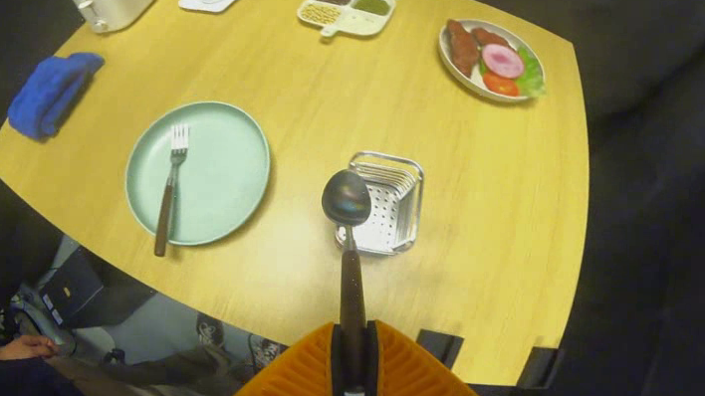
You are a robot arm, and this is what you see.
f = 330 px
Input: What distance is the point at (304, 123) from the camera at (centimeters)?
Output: 43.6 centimeters
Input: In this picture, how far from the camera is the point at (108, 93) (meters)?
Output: 0.435 meters
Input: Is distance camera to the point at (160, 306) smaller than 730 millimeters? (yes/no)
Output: no
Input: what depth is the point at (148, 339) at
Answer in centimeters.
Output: 94.8 centimeters
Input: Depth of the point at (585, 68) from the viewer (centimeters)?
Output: 60.6 centimeters
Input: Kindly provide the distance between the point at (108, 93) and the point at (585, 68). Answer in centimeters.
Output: 105.4 centimeters
